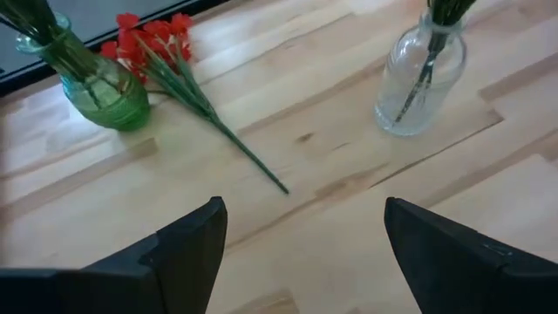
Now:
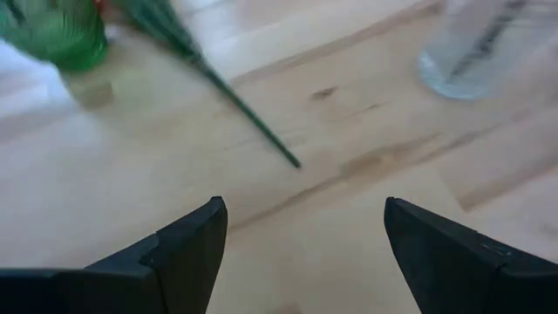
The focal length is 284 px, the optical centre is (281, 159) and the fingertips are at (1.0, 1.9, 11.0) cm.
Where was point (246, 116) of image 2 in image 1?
[249, 157]
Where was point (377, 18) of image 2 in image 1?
[338, 79]
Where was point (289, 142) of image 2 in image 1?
[280, 176]
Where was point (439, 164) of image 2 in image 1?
[389, 185]
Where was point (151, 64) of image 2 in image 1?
[181, 122]
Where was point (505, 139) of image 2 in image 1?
[438, 164]
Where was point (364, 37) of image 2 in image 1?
[329, 94]
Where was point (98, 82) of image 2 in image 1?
[145, 138]
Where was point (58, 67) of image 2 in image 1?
[118, 130]
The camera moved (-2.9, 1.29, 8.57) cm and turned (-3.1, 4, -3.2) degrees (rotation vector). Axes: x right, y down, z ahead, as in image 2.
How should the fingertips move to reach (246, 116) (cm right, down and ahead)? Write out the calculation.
In image 1: (249, 157)
Lens distortion: small
Without the rotation = (249, 157) rotated by (3.1, -4, 3.2) degrees = (229, 139)
Shift in y = 139 - 116 = 23 px
Pixels from centre = 139 - 159 = -20 px
Depth = (focal length * move down - pixels from centre * move ahead) / shift = (284 * 1.29 - (-20) * 8.57) / 23 = (366.36 - (-171.4)) / 23 = 537.76 / 23 = 23.4 cm
Right of the camera = (x - centre x) * depth / focal length = (246 - 281) * 23.4 / 284 = -2.9 cm
Down from the camera = (y - centre y) * depth / focal length = (116 - 159) * 23.4 / 284 = -3.5 cm
Offset = (right, down, depth) - fingertips = (-2.9, -3.5, 23.4) - (1.0, 1.9, 11.0) = (-3.9, -5.4, 12.4) cm
If I closed now, would that point be between the fingertips? no
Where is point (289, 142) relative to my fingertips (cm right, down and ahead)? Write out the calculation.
In image 1: (280, 176)
Lens distortion: small
Without the rotation = (280, 176) rotated by (3.1, -4, 3.2) degrees = (260, 160)
Shift in x = 260 - 289 = -29 px
Pixels from centre = 260 - 281 = -21 px
Depth = (focal length * move right - pixels from centre * move ahead) / shift = (284 * (-2.9) - (-21) * 8.57) / (-29) = (-823.6 - (-179.97)) / (-29) = -643.63 / (-29) = 22.2 cm
Right of the camera = (x - centre x) * depth / focal length = (289 - 281) * 22.2 / 284 = 0.6 cm
Down from the camera = (y - centre y) * depth / focal length = (142 - 159) * 22.2 / 284 = -1.3 cm
Offset = (right, down, depth) - fingertips = (0.6, -1.3, 22.2) - (1.0, 1.9, 11.0) = (-0.4, -3.2, 11.2) cm
If I closed now, would that point be between the fingertips? no
